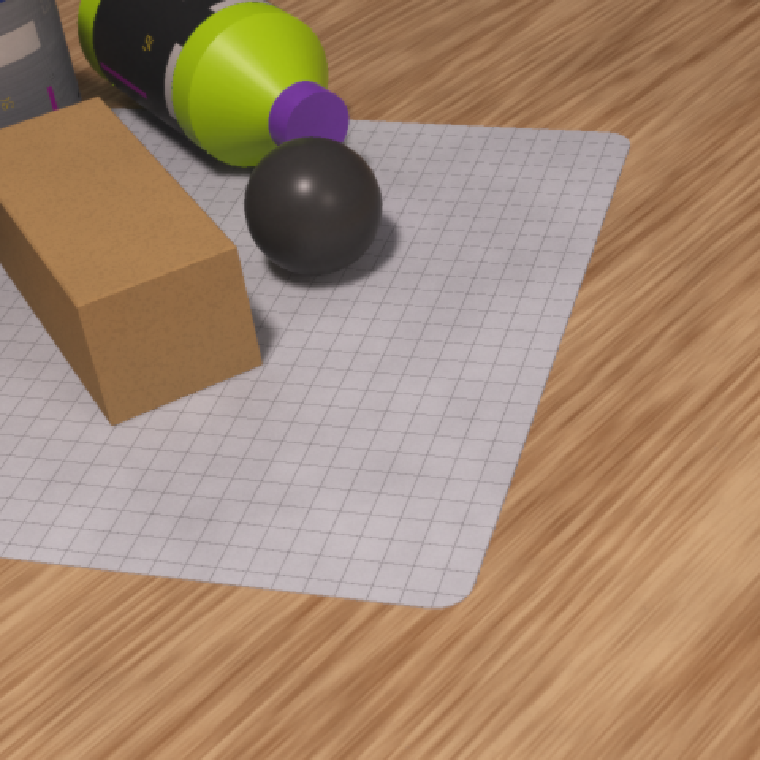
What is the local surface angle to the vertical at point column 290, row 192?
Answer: 43 deg
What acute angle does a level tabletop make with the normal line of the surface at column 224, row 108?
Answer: 12 deg
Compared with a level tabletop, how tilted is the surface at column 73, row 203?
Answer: 0 deg
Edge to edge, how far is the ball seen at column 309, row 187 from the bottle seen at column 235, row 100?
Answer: 1.4 cm
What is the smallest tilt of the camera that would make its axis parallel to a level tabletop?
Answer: 37 deg
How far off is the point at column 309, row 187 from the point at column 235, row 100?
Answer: 8.3 cm
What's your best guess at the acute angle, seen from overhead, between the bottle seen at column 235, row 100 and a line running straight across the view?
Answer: 55 deg
